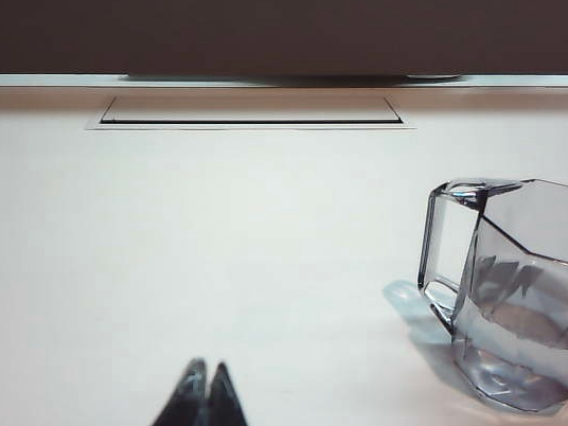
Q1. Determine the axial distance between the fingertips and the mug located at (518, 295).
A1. 10.8 centimetres or so.

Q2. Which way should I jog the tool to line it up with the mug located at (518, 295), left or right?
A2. Hmm, right.

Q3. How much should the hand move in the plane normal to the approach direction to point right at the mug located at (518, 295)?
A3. Go 12.9 centimetres to the right and 7.2 centimetres down.

